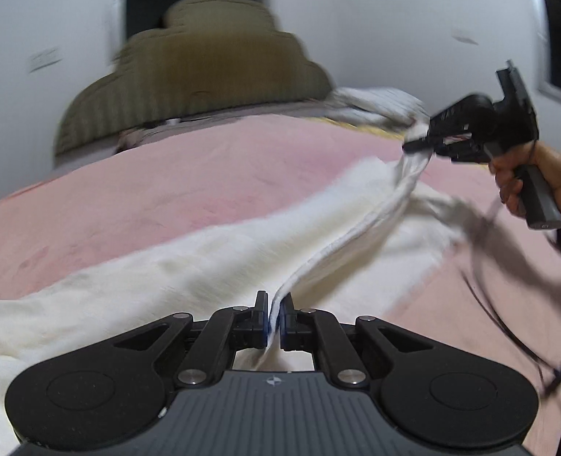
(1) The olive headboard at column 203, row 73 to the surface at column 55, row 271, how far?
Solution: 60.9 inches.
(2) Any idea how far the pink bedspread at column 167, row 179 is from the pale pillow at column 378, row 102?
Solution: 36.5 inches.
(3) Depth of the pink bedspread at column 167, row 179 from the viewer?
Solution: 16.6 inches.
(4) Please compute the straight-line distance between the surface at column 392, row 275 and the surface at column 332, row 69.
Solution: 96.3 inches.
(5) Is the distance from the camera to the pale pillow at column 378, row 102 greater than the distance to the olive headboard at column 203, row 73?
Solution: No.
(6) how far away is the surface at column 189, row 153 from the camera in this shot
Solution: 21.3 inches.
